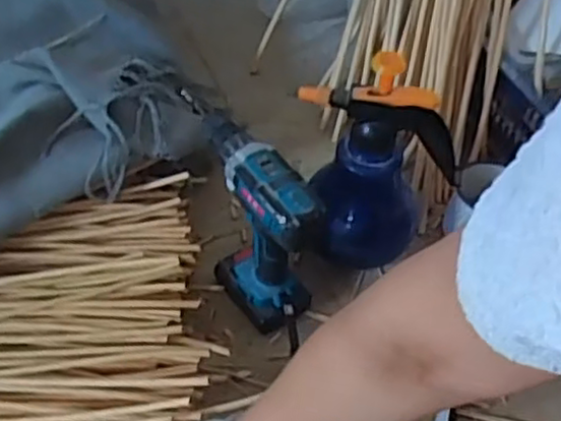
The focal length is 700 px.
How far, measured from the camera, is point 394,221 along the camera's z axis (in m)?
0.809

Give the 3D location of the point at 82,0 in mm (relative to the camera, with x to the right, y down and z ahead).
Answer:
(-263, -279, 920)

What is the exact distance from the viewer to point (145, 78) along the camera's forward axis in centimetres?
85.7

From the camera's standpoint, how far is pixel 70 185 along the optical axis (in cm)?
80.4

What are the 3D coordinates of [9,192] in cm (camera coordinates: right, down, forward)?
(-30.1, -2.0, 76.7)

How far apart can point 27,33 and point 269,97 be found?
0.365 m

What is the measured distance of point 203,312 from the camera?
81.6 centimetres

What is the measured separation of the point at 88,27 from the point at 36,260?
0.341m

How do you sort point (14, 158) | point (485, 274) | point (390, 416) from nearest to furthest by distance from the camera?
point (485, 274)
point (390, 416)
point (14, 158)

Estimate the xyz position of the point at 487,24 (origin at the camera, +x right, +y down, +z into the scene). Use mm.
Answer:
(287, -257, 983)

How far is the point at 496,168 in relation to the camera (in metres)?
0.891

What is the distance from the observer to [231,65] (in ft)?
3.586

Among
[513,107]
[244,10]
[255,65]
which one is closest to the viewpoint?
[513,107]

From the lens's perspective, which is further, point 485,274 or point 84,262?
point 84,262

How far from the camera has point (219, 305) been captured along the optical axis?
2.705ft

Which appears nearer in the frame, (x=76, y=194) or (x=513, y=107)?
(x=76, y=194)

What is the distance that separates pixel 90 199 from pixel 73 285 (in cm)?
10.9

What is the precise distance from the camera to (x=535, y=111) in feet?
3.117

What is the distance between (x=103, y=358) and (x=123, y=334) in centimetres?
3.4

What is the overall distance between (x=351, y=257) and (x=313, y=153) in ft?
0.838

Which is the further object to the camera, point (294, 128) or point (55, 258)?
point (294, 128)

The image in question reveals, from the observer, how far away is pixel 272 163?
0.716 m

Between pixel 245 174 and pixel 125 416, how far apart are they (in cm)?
26.3
